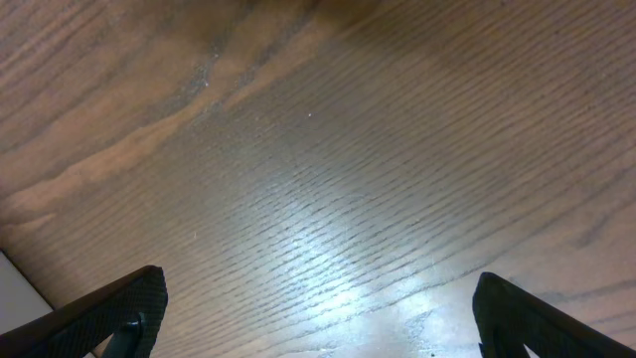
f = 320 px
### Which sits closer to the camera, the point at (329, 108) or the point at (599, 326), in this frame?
The point at (329, 108).

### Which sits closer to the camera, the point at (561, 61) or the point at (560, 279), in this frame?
The point at (561, 61).

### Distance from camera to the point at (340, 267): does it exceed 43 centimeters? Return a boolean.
False

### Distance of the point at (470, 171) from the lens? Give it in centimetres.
Approximately 18.7 centimeters.

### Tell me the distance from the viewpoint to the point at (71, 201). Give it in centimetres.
Approximately 21.0 centimeters.

